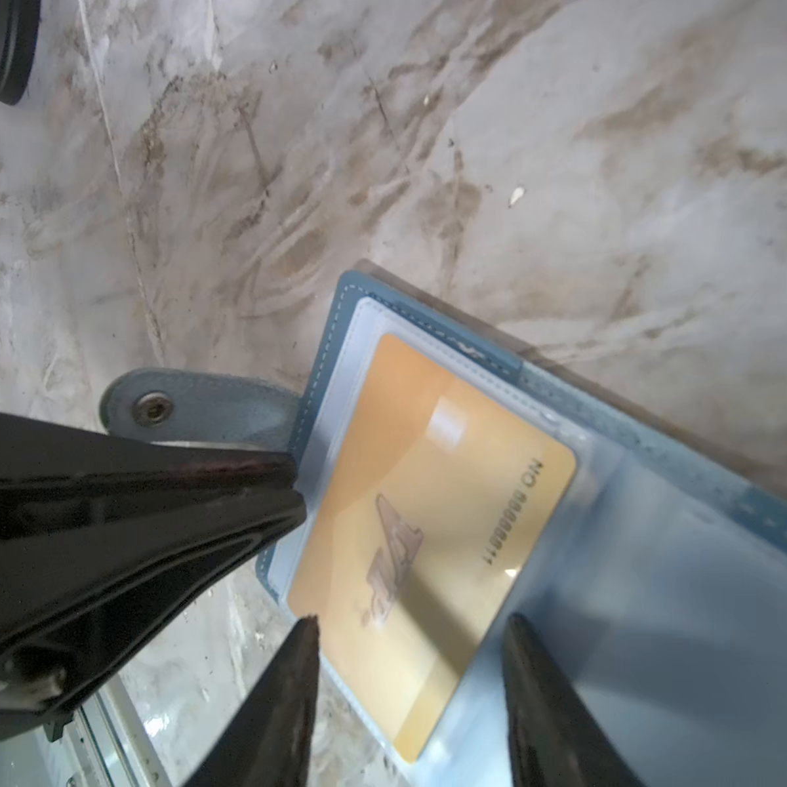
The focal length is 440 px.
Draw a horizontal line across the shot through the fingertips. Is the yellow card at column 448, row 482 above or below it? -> Above
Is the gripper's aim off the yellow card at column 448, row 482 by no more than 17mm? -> No
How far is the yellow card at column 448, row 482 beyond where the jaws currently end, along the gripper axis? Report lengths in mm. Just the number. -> 17
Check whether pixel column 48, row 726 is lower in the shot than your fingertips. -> Yes
